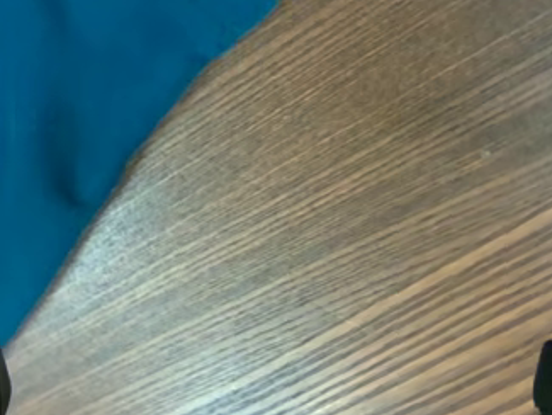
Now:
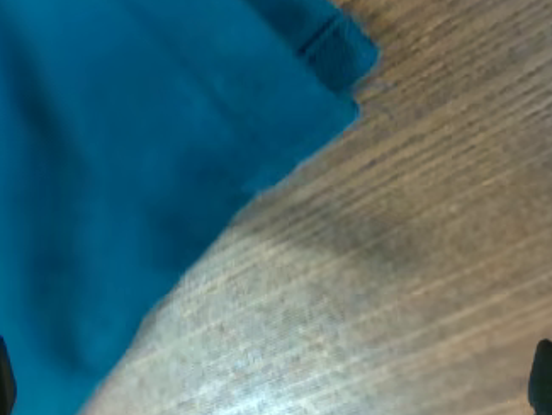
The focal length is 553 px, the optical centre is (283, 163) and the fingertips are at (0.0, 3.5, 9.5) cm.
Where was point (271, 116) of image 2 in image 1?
[219, 4]
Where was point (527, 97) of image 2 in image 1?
out of view
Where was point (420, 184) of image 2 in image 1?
[324, 56]
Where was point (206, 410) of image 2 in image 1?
[169, 247]
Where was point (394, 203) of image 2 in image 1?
[307, 70]
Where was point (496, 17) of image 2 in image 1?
out of view
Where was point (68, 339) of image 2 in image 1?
[67, 179]
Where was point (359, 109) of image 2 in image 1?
[280, 0]
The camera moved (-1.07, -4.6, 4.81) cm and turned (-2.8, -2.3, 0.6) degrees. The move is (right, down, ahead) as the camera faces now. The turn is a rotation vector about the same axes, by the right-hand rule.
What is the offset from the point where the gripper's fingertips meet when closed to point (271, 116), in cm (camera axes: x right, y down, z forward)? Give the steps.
Same point in image 1: (219, 4)
Lens distortion: small
With the camera's turn undone = (219, 4) rotated by (2.8, 2.3, -0.6) degrees = (239, -24)
Disparity in y = -24 − 116 = -140 px
Pixels from centre = -24 − 163 = -187 px
Depth = (focal length × move down − pixels from centre × move ahead) / disparity = (553 × (-4.6) − (-187) × 4.81) / (-140) = (-2543.8 − (-899.47)) / (-140) = -1644.33 / (-140) = 11.7 cm
Right of the camera = (x − centre x) × depth / focal length = (271 − 283) × 11.7 / 553 = -0.3 cm
Down from the camera = (y − centre y) × depth / focal length = (116 − 163) × 11.7 / 553 = -1.0 cm
Offset = (right, down, depth) − fingertips = (-0.3, -1.0, 11.7) − (0.0, 3.5, 9.5) = (-0.3, -4.5, 2.2) cm
If I closed now, would that point be between the fingertips? no
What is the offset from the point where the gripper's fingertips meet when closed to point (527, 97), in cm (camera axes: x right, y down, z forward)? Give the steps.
Same point in image 1: out of view, so can't triangulate
Estimated depth ≈ 11.1 cm
Right of the camera = (x − centre x) × depth / focal length = (527 − 283) × 11.1 / 553 = 4.9 cm
Down from the camera = (y − centre y) × depth / focal length = (97 − 163) × 11.1 / 553 = -1.3 cm
Offset = (right, down, depth) − fingertips = (4.9, -1.3, 11.1) − (0.0, 3.5, 9.5) = (4.9, -4.8, 1.6) cm
If I closed now, would that point be between the fingertips? no
